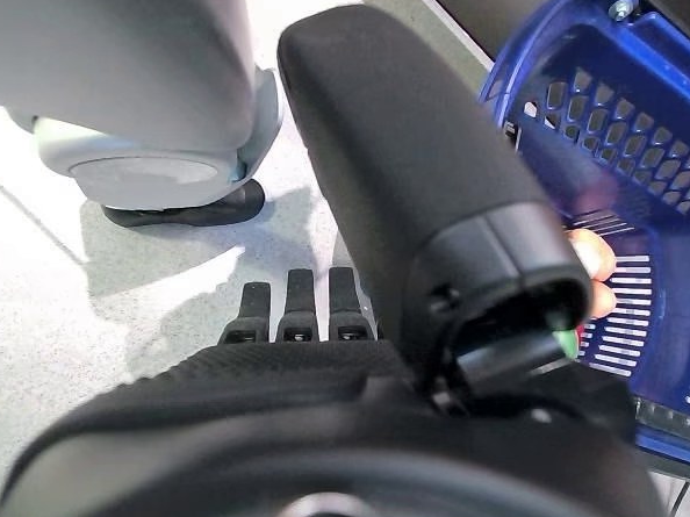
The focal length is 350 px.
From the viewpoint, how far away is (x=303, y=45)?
0.081m

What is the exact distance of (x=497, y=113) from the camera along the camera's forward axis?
218 mm

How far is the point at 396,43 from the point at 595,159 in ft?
1.367

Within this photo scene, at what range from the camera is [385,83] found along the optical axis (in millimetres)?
70

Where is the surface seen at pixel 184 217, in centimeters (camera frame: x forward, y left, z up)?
(43.7, 20.2, 5.2)

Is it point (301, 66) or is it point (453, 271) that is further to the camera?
point (301, 66)

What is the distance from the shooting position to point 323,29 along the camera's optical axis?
0.081 meters

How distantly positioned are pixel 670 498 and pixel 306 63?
1.014 meters

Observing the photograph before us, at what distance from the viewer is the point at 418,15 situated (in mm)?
581

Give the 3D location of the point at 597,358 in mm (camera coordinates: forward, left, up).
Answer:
(499, -346, -136)

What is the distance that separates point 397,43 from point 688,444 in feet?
1.081

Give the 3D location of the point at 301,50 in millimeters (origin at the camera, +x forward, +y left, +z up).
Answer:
(82, 10, 49)

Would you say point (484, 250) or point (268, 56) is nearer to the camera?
point (484, 250)

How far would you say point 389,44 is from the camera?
0.076 metres

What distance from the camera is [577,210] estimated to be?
489mm

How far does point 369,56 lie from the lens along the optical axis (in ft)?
0.243

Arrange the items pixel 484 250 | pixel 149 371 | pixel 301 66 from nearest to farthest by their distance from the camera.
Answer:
pixel 484 250 < pixel 301 66 < pixel 149 371

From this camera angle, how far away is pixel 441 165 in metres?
0.060

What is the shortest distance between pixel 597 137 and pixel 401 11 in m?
0.390

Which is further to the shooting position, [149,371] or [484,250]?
[149,371]

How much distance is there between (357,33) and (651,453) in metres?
0.312

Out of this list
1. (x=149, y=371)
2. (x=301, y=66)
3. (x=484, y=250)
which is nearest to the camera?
(x=484, y=250)
